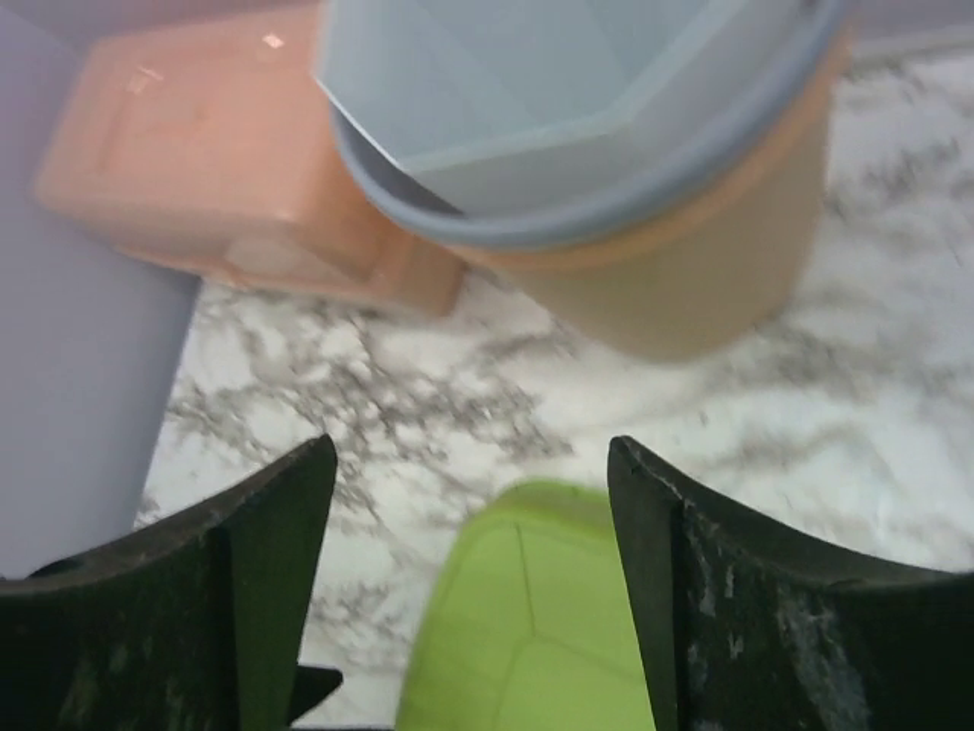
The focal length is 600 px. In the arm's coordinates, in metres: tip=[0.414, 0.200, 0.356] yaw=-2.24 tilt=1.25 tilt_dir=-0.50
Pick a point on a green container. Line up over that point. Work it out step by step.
Green container: at (525, 643)
Where the gripper would land: (695, 531)
Error right in the picture ≈ -0.103 m
Error up in the picture ≈ -0.071 m
Picture right, in the arm's axes = (cos(yaw), sin(yaw)) = (cos(-2.24), sin(-2.24)) = (-0.620, -0.784)
Picture up, in the arm's axes = (-sin(yaw), cos(yaw)) = (0.784, -0.620)
Move = error right * picture right + error up * picture up = -0.103 * (-0.620, -0.784) + (-0.071) * (0.784, -0.620) = (0.008, 0.125) m
Target = tip + move = (0.414, 0.200) + (0.008, 0.125) = (0.422, 0.325) m
Distance to move = sqrt(0.008^2 + 0.125^2) = 0.125 m
Lined up before moving (within 0.02 m)? 0.125 >= 0.02, so no
